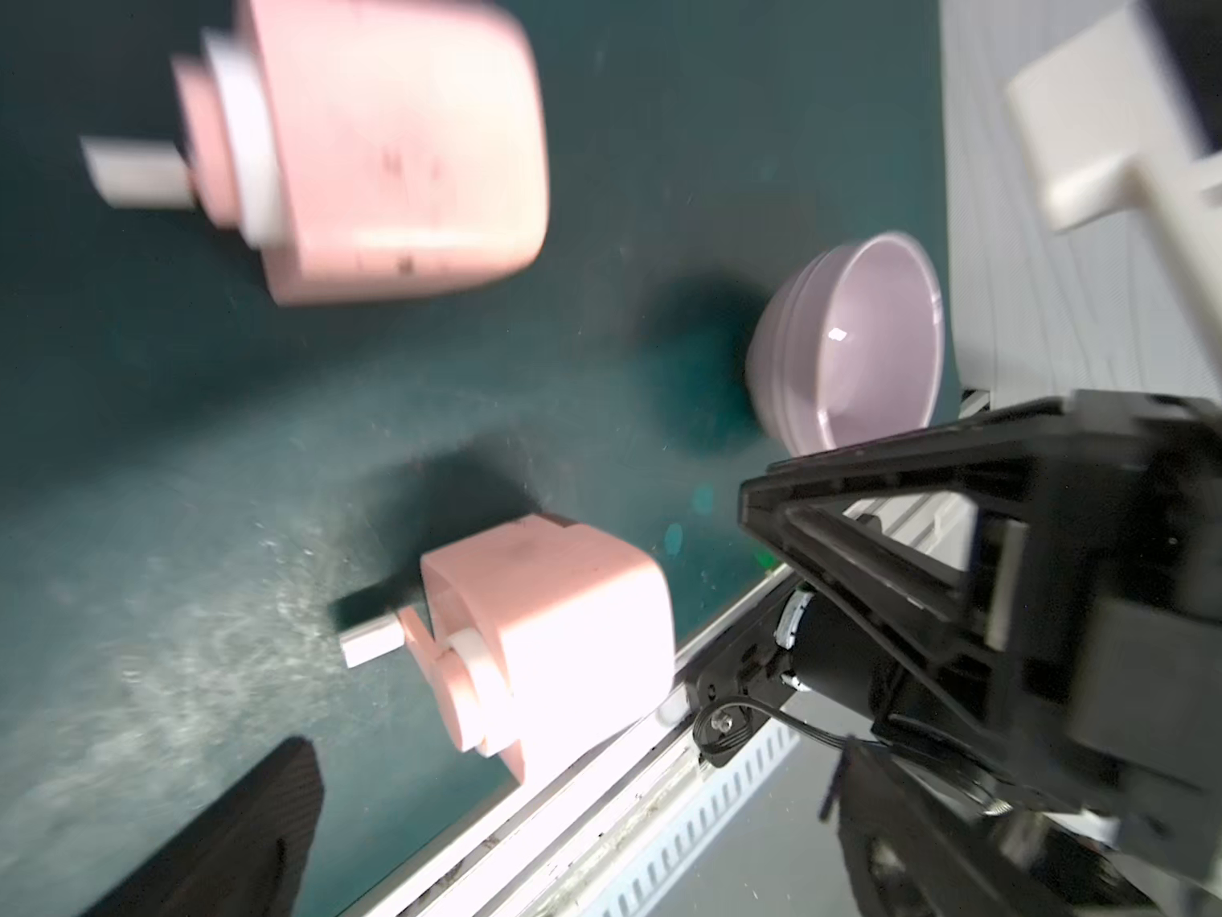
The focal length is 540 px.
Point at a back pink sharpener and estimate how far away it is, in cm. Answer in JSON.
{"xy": [544, 658], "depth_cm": 15.5}
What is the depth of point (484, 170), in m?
0.126
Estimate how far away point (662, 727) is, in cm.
29.7
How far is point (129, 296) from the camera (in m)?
0.152
